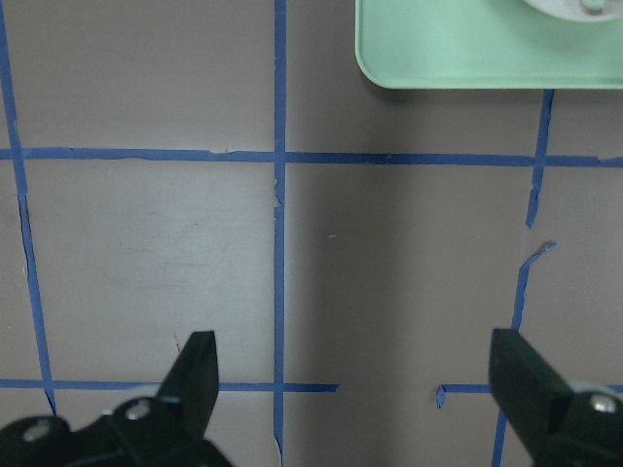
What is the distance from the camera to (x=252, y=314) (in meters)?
0.452

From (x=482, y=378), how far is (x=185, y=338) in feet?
1.012

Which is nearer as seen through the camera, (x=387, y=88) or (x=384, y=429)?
(x=387, y=88)

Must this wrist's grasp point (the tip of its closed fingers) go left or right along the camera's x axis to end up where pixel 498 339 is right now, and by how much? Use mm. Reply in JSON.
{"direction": "right", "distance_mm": 43}

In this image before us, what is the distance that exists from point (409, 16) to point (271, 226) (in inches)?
8.62

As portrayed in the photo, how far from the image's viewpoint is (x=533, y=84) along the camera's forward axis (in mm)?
393

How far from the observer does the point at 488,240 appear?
0.436 metres

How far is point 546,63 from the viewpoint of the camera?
1.290 ft

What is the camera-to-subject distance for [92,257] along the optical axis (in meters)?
0.433

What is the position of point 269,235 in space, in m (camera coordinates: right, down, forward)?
(-0.048, 0.004, 0.432)

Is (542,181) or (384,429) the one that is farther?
(384,429)

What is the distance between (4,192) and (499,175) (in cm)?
45.6

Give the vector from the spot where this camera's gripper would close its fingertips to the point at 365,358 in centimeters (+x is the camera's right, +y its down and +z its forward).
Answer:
(3.6, 9.1, 30.8)

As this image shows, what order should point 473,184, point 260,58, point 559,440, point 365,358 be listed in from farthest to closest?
point 365,358 > point 473,184 > point 260,58 > point 559,440

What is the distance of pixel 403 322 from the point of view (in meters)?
0.458

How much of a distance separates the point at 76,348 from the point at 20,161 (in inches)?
7.46

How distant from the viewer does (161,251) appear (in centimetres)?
43.3

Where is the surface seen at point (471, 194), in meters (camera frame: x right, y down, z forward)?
(0.142, -0.035, 0.425)

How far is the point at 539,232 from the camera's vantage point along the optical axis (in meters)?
0.435

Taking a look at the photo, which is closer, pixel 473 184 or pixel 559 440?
pixel 559 440

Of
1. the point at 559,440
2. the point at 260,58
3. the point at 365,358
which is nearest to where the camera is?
the point at 559,440

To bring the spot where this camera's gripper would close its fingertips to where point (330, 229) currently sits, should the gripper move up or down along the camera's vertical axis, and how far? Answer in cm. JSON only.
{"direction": "up", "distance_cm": 4.1}

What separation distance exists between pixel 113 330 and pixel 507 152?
16.37 inches

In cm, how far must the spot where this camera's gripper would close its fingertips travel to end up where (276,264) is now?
28.5

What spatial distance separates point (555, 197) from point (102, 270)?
0.435 metres

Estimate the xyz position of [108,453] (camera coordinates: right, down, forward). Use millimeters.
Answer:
(-42, 45, 91)

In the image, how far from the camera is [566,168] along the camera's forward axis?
0.419 metres
